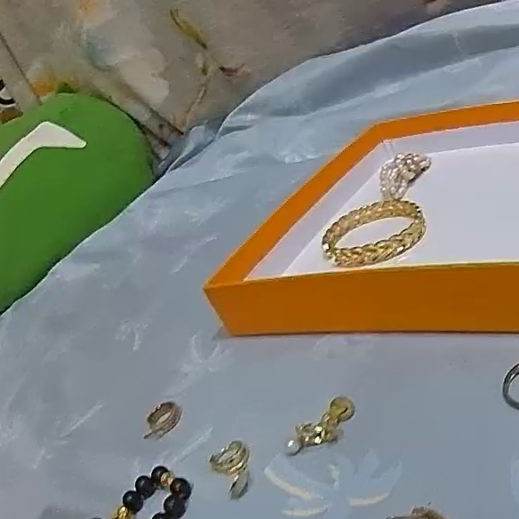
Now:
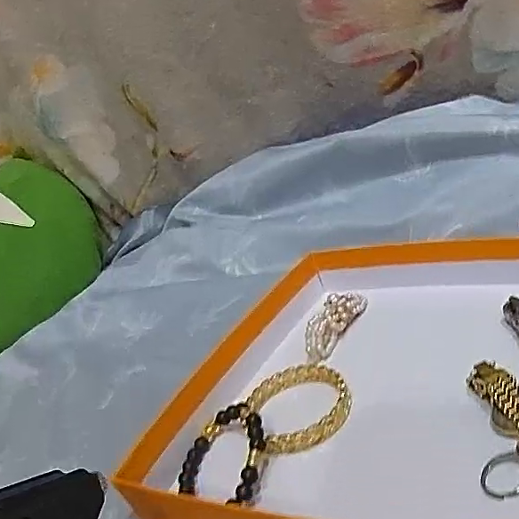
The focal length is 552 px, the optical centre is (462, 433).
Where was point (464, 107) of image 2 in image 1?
[505, 6]
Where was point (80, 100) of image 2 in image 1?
[128, 28]
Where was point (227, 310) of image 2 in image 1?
[293, 185]
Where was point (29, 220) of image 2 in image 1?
[80, 141]
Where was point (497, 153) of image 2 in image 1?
out of view
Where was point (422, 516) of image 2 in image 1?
hidden
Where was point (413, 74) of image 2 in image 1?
out of view
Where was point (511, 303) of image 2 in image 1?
out of view
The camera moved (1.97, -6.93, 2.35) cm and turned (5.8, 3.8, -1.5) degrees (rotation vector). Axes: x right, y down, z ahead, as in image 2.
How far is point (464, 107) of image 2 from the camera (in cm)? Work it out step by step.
Same point in image 1: (505, 6)
Lens distortion: too large to triangulate
Estimated depth ~ 40.3 cm
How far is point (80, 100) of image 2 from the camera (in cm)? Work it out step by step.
Same point in image 1: (128, 28)
Lens distortion: too large to triangulate
Estimated depth ~ 42.1 cm
